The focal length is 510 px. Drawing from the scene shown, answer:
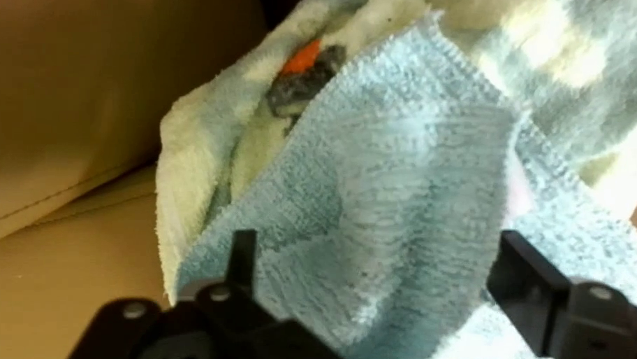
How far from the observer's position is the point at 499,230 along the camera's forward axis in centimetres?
15.6

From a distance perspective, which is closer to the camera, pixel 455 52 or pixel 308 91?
pixel 455 52

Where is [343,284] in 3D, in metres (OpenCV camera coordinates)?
(0.008, 0.034, 0.164)

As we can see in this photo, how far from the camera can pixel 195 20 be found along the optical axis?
0.290 metres

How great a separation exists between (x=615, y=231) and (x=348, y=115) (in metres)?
0.097

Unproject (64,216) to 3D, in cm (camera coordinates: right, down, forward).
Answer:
(-11.9, 1.7, 23.3)

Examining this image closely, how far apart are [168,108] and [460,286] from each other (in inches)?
6.68

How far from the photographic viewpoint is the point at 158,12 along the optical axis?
0.827 ft

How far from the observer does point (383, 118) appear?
6.41 inches

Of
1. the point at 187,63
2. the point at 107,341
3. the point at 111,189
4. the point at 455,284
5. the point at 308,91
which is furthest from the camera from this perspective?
the point at 187,63

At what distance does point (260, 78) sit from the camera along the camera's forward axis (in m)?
0.202

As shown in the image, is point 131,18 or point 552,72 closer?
point 552,72

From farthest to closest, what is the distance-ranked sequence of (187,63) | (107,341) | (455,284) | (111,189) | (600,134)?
(187,63) → (111,189) → (600,134) → (455,284) → (107,341)

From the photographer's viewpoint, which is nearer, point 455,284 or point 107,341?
point 107,341

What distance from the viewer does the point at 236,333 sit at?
0.330ft

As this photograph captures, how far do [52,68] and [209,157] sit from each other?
2.74 inches

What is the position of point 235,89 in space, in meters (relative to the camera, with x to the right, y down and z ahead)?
(-0.033, -0.035, 0.203)

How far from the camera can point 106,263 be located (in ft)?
0.778

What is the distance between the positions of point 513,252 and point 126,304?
0.109m

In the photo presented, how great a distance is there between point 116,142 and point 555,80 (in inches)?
6.96

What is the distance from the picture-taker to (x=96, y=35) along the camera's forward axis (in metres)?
0.213

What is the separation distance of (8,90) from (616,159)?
0.216m

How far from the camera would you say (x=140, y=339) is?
0.325 feet
